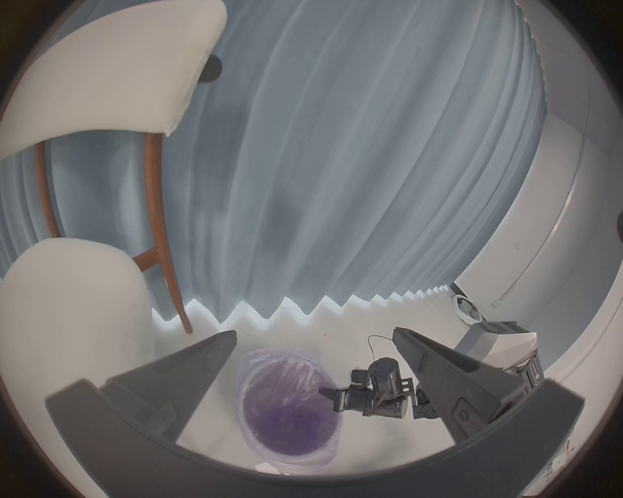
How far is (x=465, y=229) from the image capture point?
839 millimetres

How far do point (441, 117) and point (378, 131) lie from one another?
26.6 centimetres

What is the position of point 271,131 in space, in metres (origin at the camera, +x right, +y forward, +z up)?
(-0.075, 0.278, 0.227)

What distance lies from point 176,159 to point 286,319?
2.256ft

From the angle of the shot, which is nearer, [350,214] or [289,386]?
[289,386]

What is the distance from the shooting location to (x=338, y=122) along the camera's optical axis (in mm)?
274

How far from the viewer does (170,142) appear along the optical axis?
232 millimetres

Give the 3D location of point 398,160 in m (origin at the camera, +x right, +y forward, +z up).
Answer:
(0.230, 0.381, 0.237)

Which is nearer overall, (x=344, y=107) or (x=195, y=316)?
(x=344, y=107)

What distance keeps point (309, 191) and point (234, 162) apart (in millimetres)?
165

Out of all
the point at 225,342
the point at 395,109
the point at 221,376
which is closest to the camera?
the point at 225,342

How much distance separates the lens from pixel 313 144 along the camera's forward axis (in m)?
0.311

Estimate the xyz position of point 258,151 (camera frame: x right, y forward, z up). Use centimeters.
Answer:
(-9.8, 27.9, 18.3)

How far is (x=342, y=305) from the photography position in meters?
0.919

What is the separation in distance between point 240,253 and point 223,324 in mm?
339

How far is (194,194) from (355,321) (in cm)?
90.0

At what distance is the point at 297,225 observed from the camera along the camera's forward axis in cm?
40.3

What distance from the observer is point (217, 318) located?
52.5cm

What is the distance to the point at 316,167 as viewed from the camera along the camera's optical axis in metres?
0.329

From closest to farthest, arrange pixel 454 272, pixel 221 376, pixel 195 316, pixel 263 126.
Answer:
pixel 263 126
pixel 221 376
pixel 195 316
pixel 454 272

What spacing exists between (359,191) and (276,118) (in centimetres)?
29.2

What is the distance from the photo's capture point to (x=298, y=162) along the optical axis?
0.342 meters

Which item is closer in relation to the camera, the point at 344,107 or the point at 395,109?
the point at 344,107
